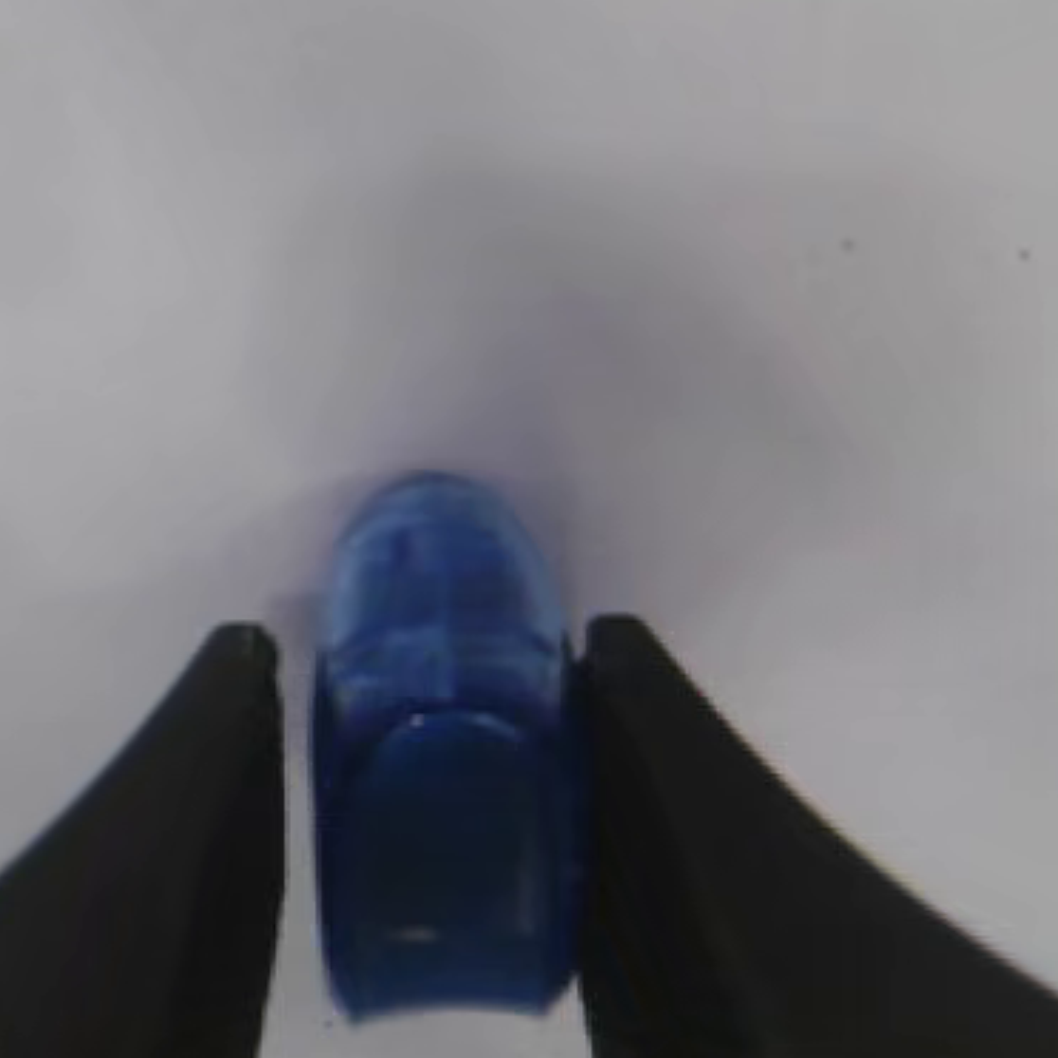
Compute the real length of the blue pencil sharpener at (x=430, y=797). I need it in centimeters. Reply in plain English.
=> End to end, the blue pencil sharpener at (x=430, y=797) spans about 4.3 centimetres.
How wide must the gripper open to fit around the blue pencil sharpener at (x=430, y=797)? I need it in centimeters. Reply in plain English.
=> For the blue pencil sharpener at (x=430, y=797), the width is 1.9 centimetres.
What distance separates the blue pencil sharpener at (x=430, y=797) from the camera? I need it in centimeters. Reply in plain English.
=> Looking through the camera, the blue pencil sharpener at (x=430, y=797) is about 9.8 centimetres away.
